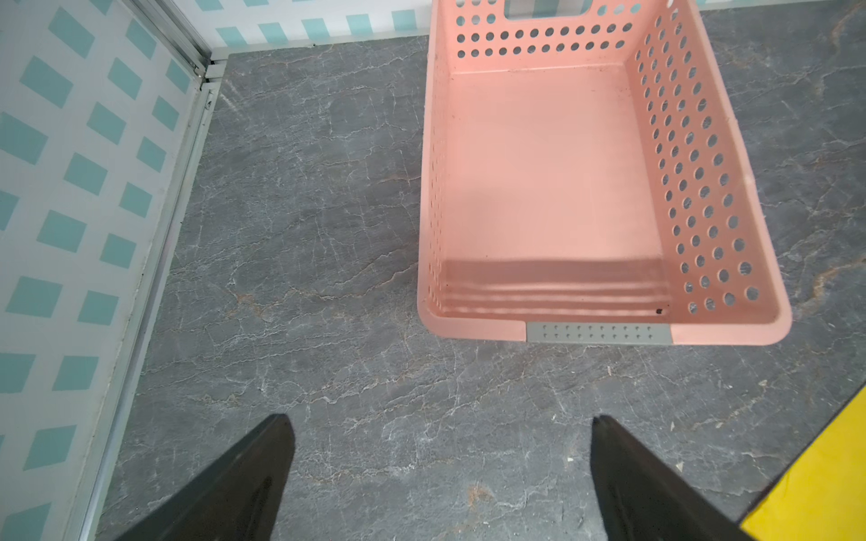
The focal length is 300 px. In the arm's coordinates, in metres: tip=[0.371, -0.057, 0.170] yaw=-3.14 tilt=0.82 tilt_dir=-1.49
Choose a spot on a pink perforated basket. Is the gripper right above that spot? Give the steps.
Pink perforated basket: pixel (593, 228)
Spot straight below the gripper: (453, 401)
Gap right in the picture ≈ 0.132 m
Gap up in the picture ≈ 0.136 m
Picture right, in the arm's axes = (cos(yaw), sin(yaw)) = (cos(-3.14), sin(-3.14)) = (-1.000, -0.002)
Picture up, in the arm's axes = (-sin(yaw), cos(yaw)) = (0.002, -1.000)
Move = gap right × picture right + gap up × picture up = 0.132 × (-1.000, -0.002) + 0.136 × (0.002, -1.000) = (-0.132, -0.136) m
New position = tip + move = (0.371, -0.057) + (-0.132, -0.136) = (0.239, -0.193) m
Distance to move = √((-0.132)² + (-0.136)²) = 0.190 m
Lined up (within 0.02 m)? 0.190 ≥ 0.02, so no
